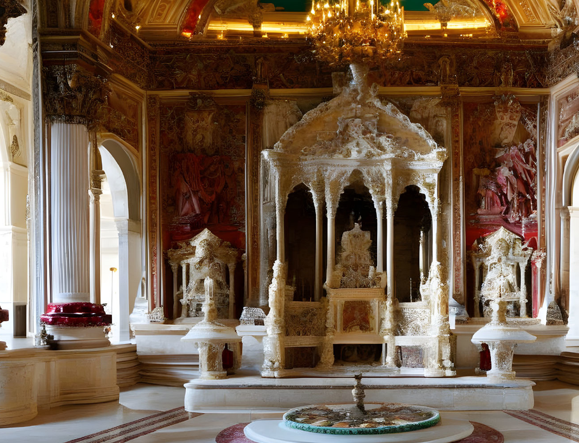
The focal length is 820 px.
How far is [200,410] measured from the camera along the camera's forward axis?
445 inches

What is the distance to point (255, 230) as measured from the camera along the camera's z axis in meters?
16.4

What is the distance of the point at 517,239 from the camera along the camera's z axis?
16.1 m

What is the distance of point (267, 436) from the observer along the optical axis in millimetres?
8787

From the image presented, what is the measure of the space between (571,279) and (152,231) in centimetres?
872

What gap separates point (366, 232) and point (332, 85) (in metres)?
3.16

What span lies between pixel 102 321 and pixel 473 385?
5750 mm

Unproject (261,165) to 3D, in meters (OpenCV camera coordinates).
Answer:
(-0.56, -1.12, 16.41)

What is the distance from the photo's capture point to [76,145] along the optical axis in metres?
13.1

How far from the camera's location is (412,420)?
9.18m

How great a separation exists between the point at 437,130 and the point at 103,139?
6548mm

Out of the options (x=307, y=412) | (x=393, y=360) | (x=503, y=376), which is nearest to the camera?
(x=307, y=412)

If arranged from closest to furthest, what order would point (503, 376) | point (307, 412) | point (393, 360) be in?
1. point (307, 412)
2. point (503, 376)
3. point (393, 360)

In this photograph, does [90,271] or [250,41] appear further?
[250,41]

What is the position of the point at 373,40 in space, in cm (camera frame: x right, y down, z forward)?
(141, -303, 1369)

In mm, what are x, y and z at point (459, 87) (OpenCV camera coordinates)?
(3411, -2679, 16418)

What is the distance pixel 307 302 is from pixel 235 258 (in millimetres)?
2315

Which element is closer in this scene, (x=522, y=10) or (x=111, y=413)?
(x=111, y=413)

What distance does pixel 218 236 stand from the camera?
1645 centimetres

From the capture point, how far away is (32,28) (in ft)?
42.4

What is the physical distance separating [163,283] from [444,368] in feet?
19.7

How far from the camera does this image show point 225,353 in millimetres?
14383
